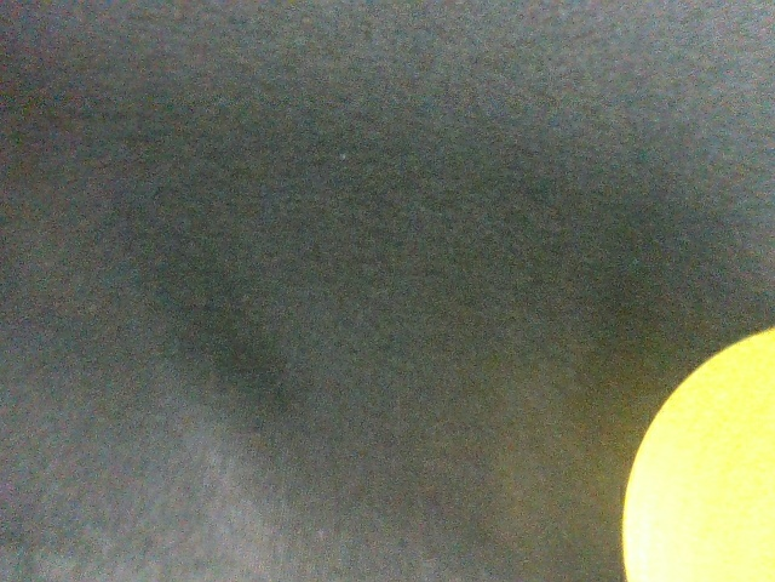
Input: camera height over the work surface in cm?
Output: 12.4
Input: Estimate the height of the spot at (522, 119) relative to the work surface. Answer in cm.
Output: 0.0
